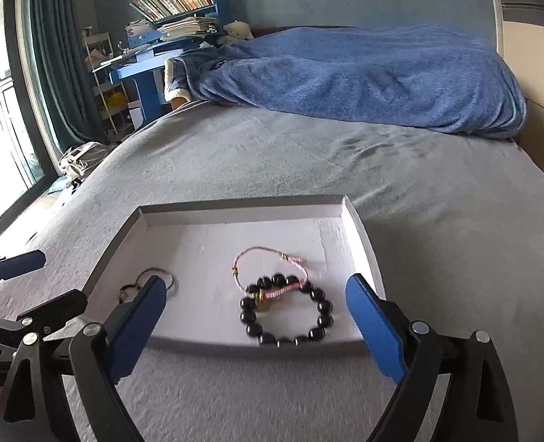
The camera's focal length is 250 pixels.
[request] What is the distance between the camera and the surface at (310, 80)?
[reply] I'd say 719 mm.
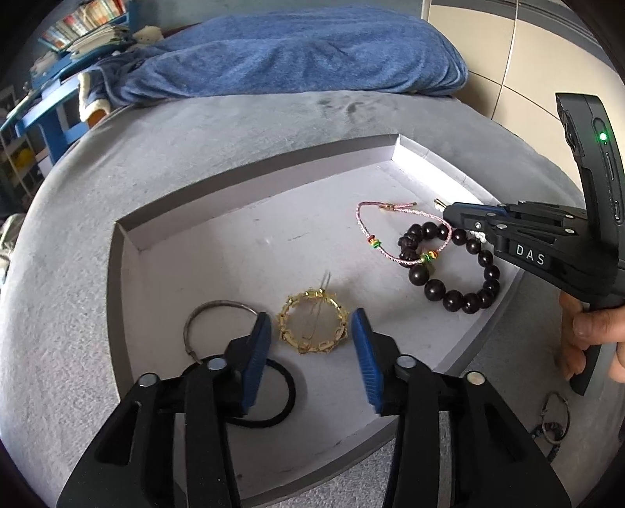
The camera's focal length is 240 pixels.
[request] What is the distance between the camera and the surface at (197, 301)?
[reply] I'd say 137 mm.
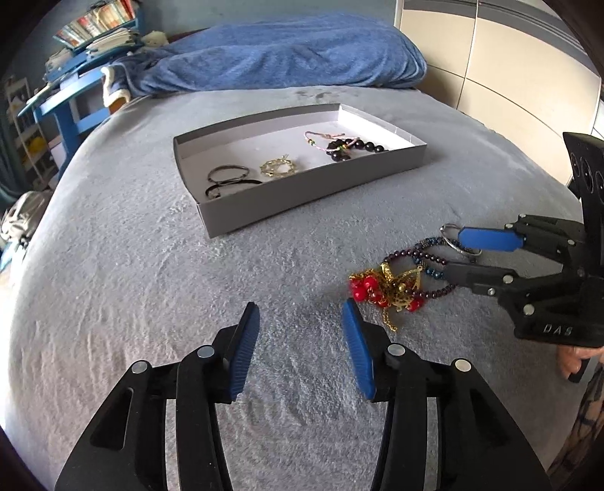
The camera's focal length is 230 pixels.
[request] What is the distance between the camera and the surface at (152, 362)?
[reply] I'd say 112 mm.
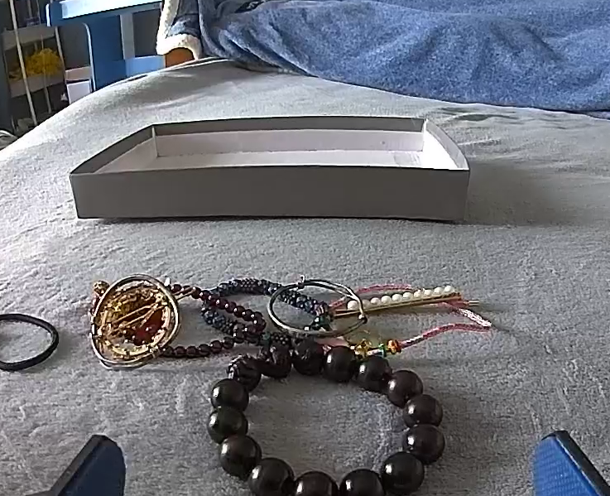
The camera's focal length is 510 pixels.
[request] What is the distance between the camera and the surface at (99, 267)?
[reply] I'd say 301 mm.
